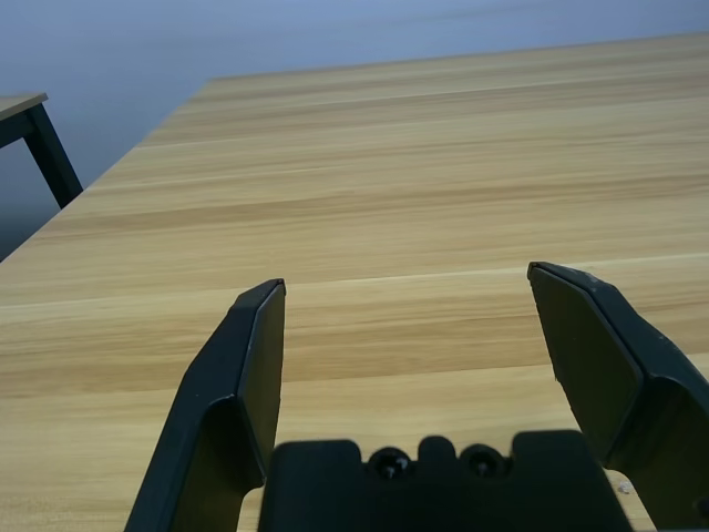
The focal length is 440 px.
checking depth order, point (352, 159) or point (149, 83) nearer the camera? Answer in JSON.
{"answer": "point (352, 159)"}

What's the distance from my viewpoint to point (151, 358)? (Unit: centimeters) Answer in JSON.
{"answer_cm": 23.9}

Estimate how far from the lens point (84, 78) is. (Unit: centimeters) Answer in JSON.
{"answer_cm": 80.2}

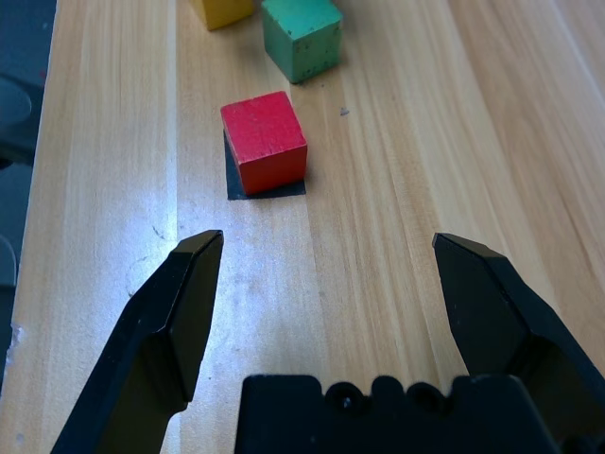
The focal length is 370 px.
checking depth order, point (486, 176) or point (97, 45) nearer the camera? Answer in JSON.
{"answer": "point (486, 176)"}

What's the distance from my viewpoint to point (505, 67)? (Unit: centimeters) Answer in JSON.
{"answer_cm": 27.6}

Estimate how far from the lens point (164, 138) is. (Unit: centimeters) Answer in JSON.
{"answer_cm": 25.0}

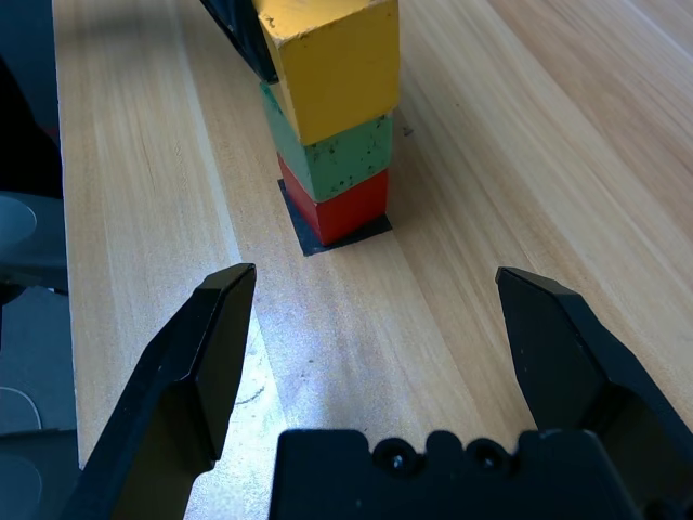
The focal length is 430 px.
checking depth order, point (24, 361) or point (261, 459) nearer the camera? Answer in JSON.
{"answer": "point (261, 459)"}

What's the distance from my viewpoint to point (554, 406)? (Unit: centimeters) Answer in JSON.
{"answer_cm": 9.7}

Estimate how far from the lens point (110, 490) is. (Unit: centimeters) Answer in JSON.
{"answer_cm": 6.2}

